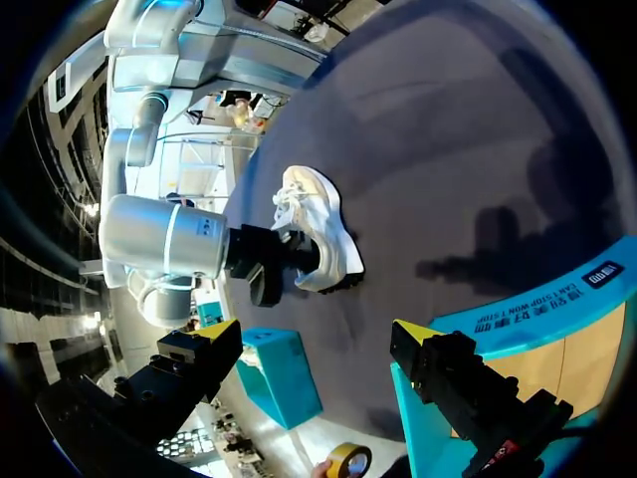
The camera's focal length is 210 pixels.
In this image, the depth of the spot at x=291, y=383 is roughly 502 mm.
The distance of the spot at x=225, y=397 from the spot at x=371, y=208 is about 9146 mm.
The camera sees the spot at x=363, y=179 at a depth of 368 mm.
